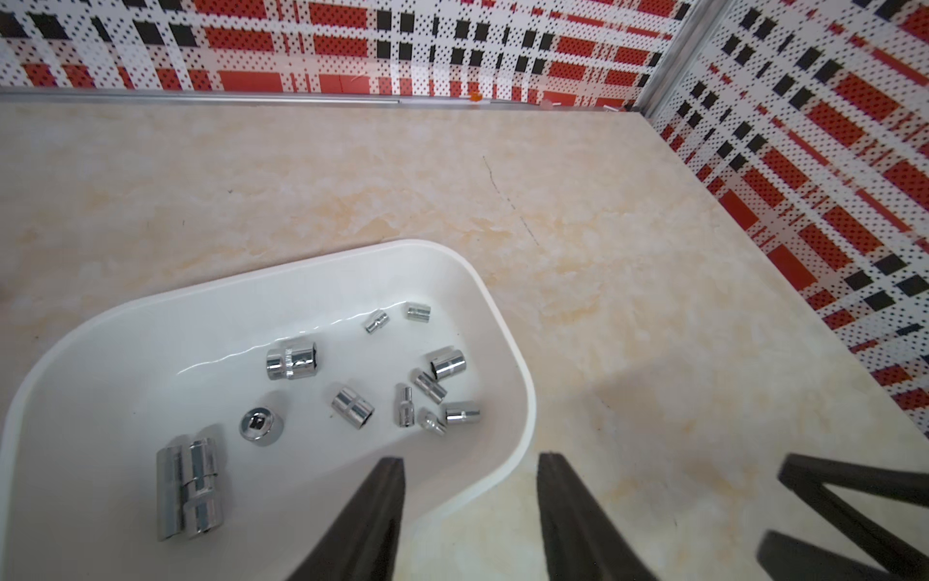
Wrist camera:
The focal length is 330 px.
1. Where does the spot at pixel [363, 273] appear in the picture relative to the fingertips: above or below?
In the picture, the spot at pixel [363, 273] is above the fingertips.
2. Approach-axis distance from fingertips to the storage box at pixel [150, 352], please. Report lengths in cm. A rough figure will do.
Roughly 10 centimeters.
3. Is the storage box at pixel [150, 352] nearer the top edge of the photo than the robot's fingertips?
Yes.
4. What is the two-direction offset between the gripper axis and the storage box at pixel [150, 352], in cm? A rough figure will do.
It's 20 centimeters to the left and 4 centimeters down in the gripper's frame.
